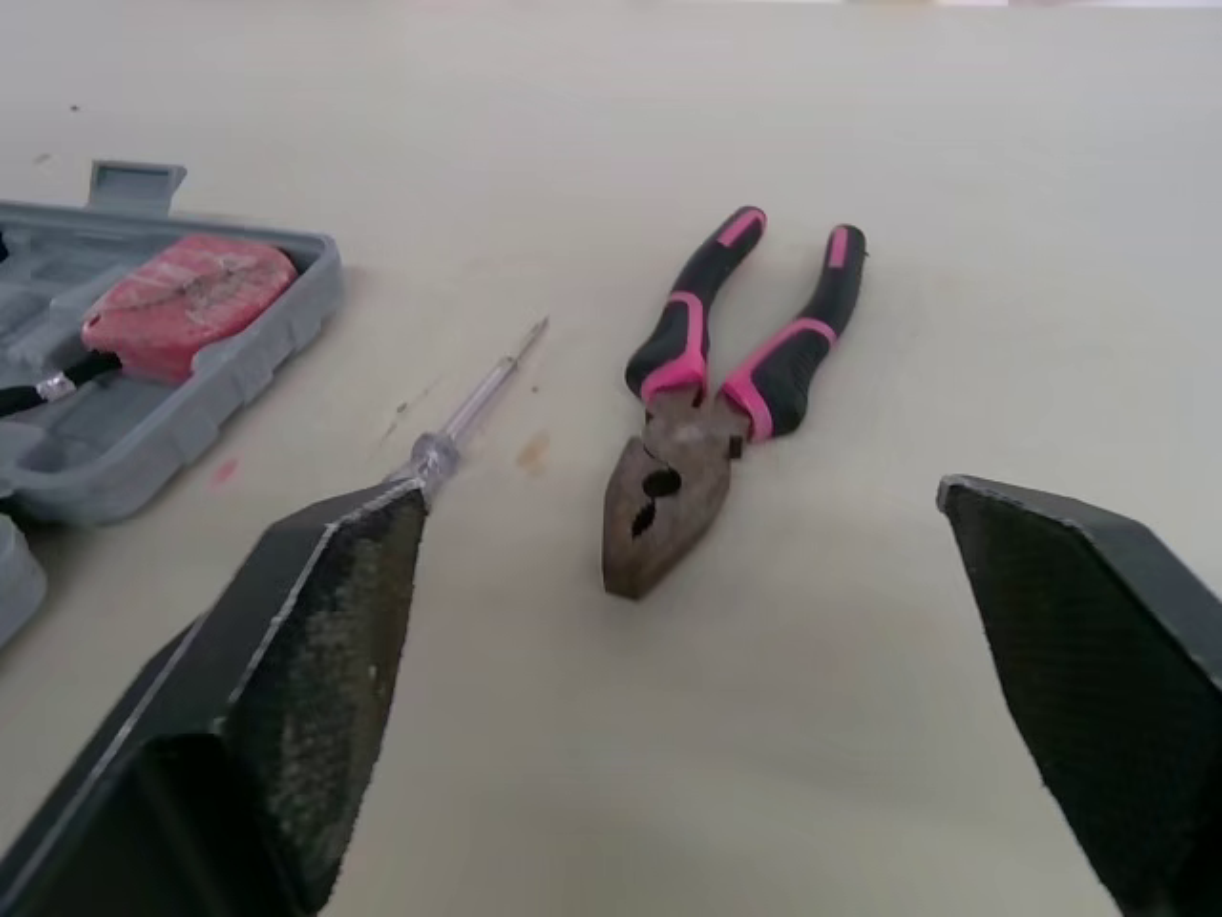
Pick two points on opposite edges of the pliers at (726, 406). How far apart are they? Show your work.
True size: about 4.4 cm
Endpoints: (635, 353), (776, 435)
Apparent size = sqrt((776 - 635)^2 + (435 - 353)^2) = 163 px
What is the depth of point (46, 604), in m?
0.169
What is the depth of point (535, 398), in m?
0.207
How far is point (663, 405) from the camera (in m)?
0.192
